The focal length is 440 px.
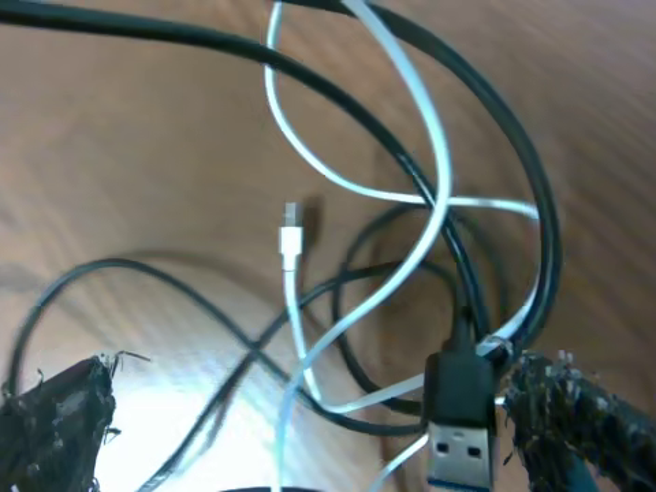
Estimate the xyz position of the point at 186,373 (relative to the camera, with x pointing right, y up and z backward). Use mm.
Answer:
(-72, -65, -223)

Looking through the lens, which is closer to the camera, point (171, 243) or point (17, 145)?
point (171, 243)

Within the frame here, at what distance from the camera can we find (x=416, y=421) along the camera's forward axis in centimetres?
21.1

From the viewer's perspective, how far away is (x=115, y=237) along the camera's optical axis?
242mm

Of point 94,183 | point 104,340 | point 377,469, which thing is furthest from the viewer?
point 94,183

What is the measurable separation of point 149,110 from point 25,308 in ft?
0.44

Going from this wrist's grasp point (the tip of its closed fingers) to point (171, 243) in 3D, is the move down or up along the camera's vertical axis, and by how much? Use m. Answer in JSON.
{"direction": "up", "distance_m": 0.036}

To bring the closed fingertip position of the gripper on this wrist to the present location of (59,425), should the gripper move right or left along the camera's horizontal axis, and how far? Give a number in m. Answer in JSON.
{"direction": "left", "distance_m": 0.041}

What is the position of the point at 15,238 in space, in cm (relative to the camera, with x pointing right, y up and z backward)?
(-18.2, 0.4, -24.6)

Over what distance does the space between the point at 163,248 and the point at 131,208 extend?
0.03 meters

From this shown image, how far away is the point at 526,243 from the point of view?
228 millimetres

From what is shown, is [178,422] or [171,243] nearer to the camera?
[178,422]

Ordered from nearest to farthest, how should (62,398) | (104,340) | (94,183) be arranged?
(62,398)
(104,340)
(94,183)

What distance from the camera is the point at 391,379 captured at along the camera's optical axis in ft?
0.71

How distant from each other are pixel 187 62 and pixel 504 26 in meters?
0.19

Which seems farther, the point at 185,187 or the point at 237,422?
the point at 185,187

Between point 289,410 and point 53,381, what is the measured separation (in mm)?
154

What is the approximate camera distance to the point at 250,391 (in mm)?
219

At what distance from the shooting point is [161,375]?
223mm

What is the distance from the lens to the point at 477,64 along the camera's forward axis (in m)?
0.25

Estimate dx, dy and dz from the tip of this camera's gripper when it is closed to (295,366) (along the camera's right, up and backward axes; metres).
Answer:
(-0.010, -0.026, -0.126)

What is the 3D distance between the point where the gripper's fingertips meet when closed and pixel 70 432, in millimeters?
44

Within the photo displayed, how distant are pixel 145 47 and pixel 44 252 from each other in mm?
140

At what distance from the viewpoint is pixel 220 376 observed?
22.1cm

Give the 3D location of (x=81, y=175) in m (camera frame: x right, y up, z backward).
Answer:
(-0.146, 0.042, -0.253)

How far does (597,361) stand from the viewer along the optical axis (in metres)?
0.21

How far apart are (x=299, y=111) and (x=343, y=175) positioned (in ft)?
0.15
